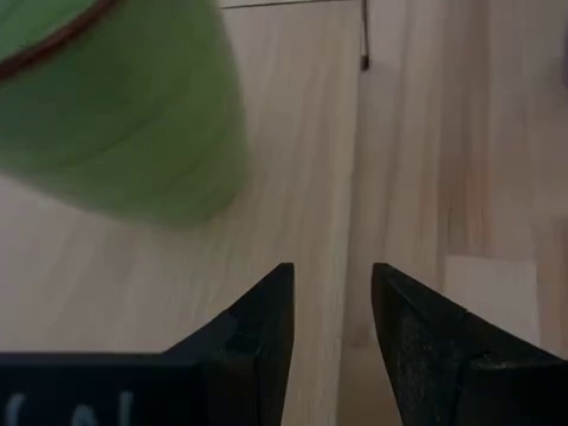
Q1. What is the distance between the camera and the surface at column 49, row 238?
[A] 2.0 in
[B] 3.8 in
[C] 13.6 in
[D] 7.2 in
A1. D

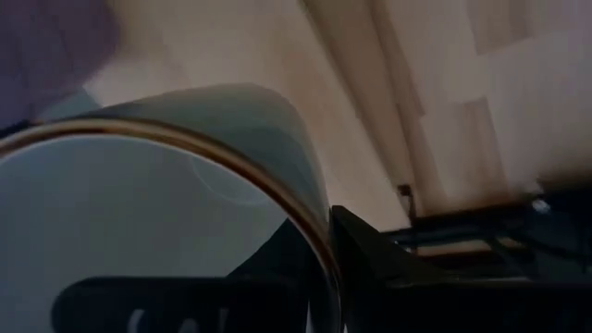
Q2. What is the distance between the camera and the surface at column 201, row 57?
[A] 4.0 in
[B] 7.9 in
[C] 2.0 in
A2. B

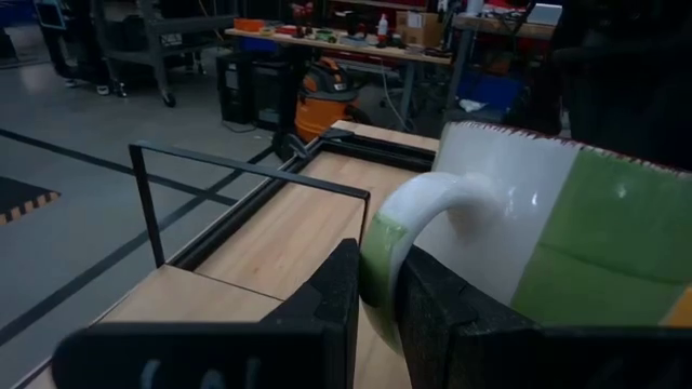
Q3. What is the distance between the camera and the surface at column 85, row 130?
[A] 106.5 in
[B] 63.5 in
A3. A

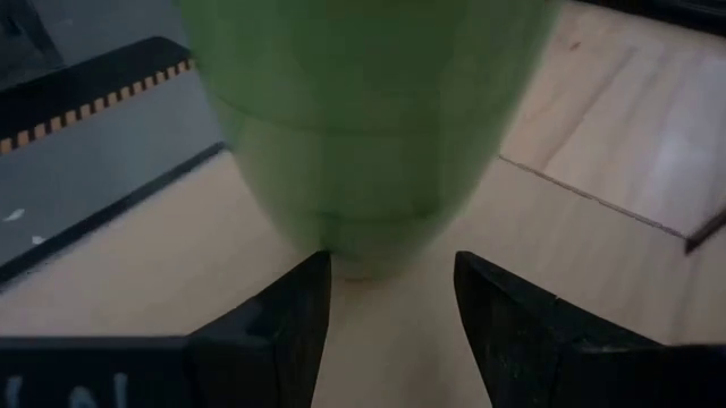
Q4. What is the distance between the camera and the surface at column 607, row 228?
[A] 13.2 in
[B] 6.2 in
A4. B

